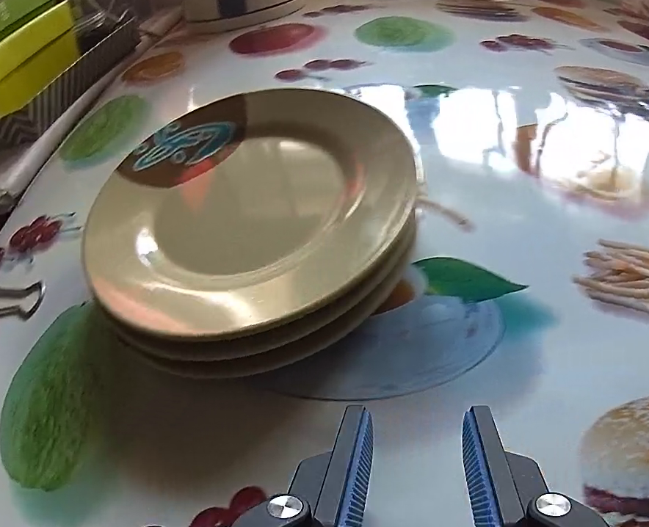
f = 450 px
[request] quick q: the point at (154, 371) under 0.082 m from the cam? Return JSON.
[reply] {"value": false}
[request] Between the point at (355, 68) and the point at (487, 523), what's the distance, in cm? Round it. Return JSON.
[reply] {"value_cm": 32}
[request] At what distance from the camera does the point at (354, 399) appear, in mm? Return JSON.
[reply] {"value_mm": 149}
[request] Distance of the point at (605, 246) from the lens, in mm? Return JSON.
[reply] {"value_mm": 176}
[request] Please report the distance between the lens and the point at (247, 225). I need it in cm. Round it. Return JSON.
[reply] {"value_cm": 19}
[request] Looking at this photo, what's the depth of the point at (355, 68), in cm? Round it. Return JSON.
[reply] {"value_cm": 32}
